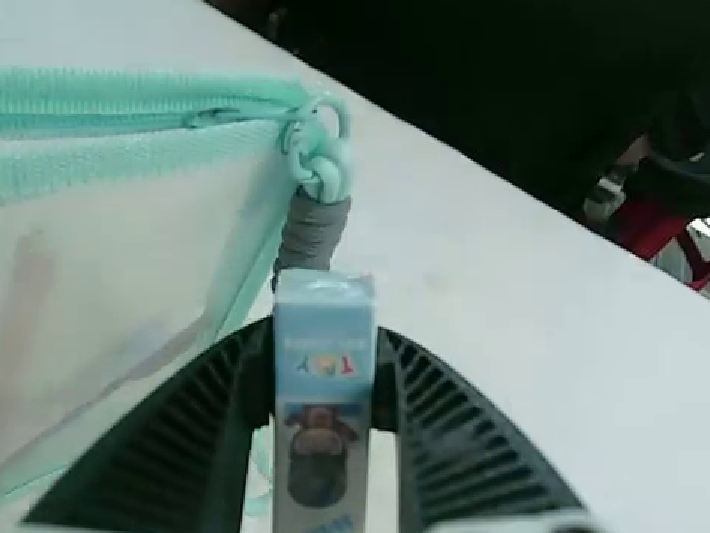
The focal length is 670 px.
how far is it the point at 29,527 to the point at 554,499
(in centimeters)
Somewhere around 6.2 cm.
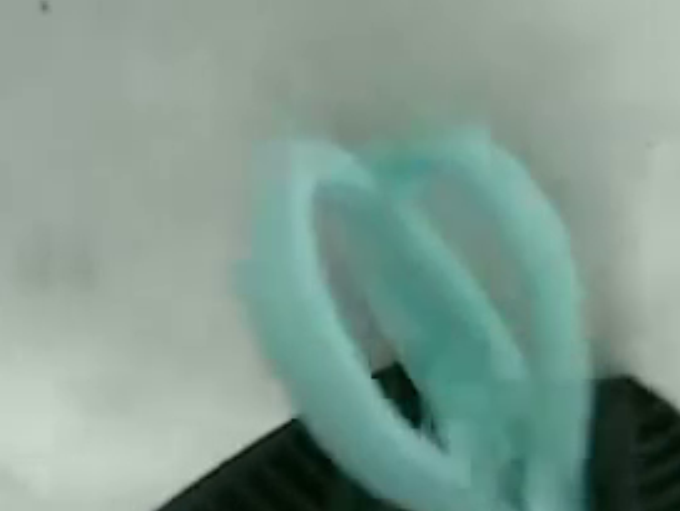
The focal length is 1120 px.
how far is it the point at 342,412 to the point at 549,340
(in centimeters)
Somewhere around 2.4 cm.
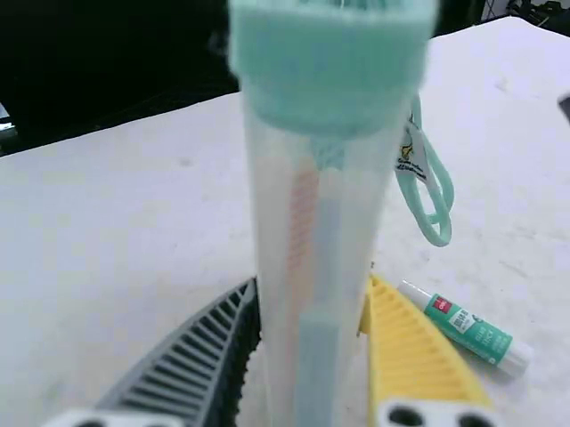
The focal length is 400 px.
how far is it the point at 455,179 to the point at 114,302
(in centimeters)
Somewhere around 28.3 cm.
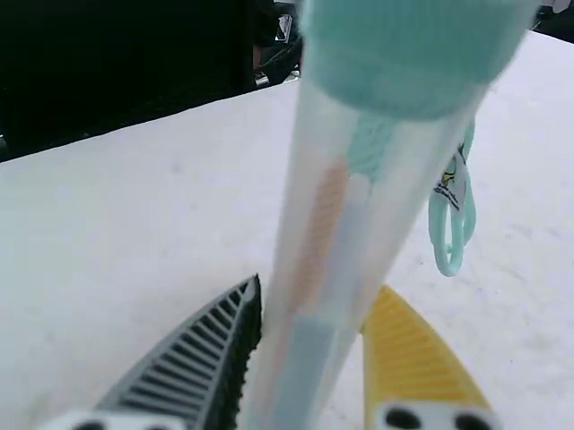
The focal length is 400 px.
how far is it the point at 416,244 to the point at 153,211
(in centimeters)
Somewhere around 21.1 cm.
